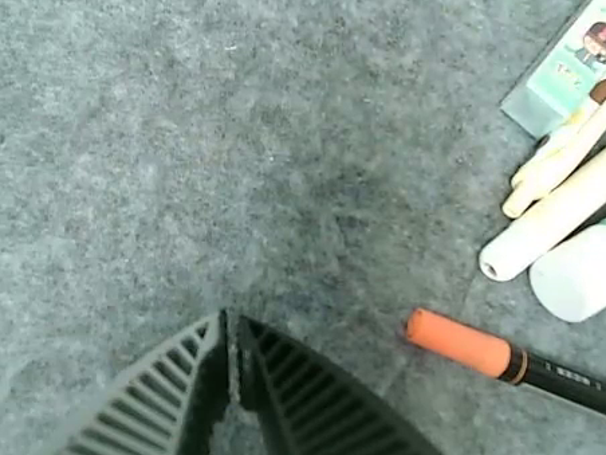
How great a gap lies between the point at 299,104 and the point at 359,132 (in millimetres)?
19

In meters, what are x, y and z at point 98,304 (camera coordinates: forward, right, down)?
(0.144, -0.049, 0.018)

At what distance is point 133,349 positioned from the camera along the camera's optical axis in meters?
0.143

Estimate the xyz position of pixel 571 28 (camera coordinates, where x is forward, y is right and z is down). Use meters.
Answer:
(0.189, 0.082, -0.060)

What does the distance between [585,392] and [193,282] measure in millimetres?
107

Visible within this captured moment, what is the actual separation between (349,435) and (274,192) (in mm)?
83

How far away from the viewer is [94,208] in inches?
5.87

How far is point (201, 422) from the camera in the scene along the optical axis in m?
0.104

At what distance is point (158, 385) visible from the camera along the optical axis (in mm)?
104

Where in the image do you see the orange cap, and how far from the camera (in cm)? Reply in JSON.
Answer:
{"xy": [460, 341], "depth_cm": 15.8}

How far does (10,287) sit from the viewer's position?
0.139 m

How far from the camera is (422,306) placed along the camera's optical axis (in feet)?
0.545

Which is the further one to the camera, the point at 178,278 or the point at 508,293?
the point at 508,293

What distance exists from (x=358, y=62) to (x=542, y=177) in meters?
0.062

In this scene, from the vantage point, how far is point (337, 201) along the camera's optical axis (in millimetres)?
167

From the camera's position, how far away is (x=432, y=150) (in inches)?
7.05

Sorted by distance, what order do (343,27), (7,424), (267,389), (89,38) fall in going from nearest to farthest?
(267,389), (7,424), (89,38), (343,27)

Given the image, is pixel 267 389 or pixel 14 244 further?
pixel 14 244
